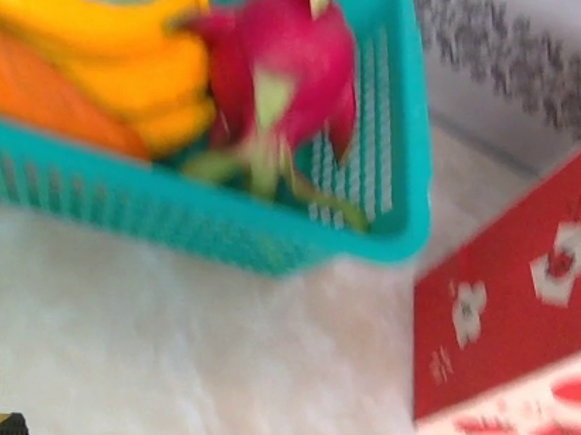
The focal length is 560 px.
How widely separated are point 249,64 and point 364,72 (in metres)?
0.102

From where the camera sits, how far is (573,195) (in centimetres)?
28.4

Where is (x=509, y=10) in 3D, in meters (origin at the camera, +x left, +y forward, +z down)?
(-0.182, 0.464, -0.172)

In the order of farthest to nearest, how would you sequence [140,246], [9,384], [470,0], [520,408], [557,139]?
[557,139]
[470,0]
[140,246]
[520,408]
[9,384]

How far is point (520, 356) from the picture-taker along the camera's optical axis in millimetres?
277

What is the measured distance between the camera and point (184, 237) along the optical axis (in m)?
0.309

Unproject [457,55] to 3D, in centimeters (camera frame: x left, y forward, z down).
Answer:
(-15.1, 50.5, -14.6)

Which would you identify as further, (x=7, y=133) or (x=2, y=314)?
(x=2, y=314)

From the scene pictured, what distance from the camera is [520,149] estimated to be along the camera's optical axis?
1.832 ft

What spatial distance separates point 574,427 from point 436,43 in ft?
1.117

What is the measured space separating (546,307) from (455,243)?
0.567 feet

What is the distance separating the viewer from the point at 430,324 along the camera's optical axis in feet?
1.192

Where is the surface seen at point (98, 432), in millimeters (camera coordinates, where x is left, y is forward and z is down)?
(95, 270, 106)

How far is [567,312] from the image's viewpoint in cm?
25.9

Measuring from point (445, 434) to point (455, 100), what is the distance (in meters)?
0.323

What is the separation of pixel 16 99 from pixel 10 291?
0.101 m

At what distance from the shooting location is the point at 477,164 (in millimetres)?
512

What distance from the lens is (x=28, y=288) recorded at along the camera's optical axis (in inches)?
11.58

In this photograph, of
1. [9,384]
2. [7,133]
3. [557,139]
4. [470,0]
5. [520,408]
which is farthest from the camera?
[557,139]

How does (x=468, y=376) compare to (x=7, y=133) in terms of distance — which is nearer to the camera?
(x=7, y=133)

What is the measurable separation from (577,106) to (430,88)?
0.442 ft

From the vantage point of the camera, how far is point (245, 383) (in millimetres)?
313

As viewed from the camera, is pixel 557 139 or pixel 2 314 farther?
pixel 557 139
